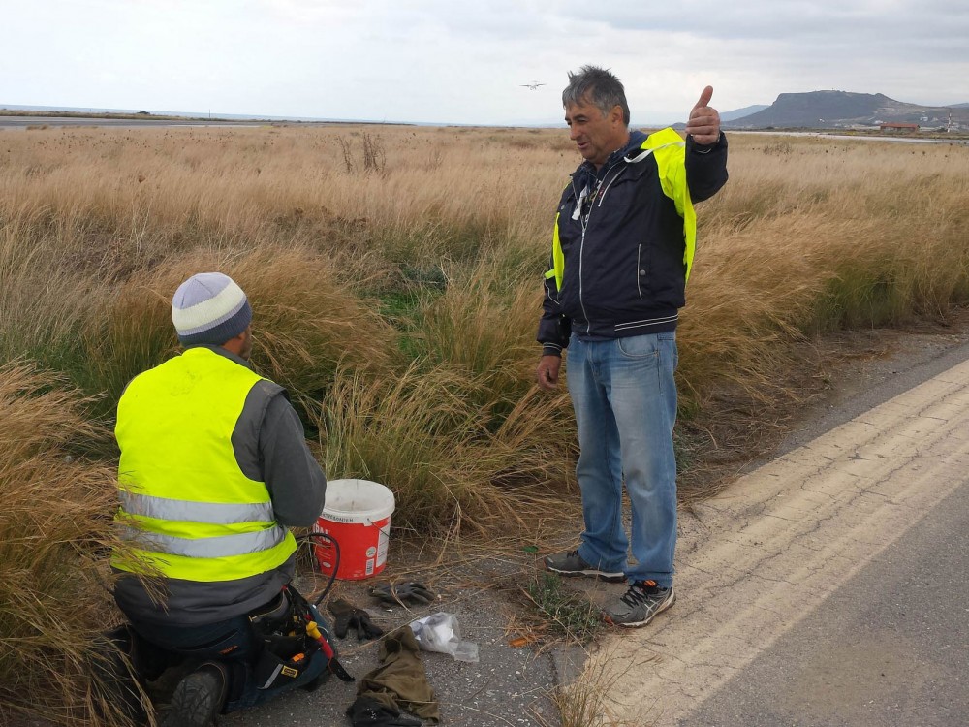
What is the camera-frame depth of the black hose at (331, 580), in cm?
326.4
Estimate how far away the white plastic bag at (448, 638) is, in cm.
331.2
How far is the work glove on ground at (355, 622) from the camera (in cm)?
340.0
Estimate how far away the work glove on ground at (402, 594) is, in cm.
366.6
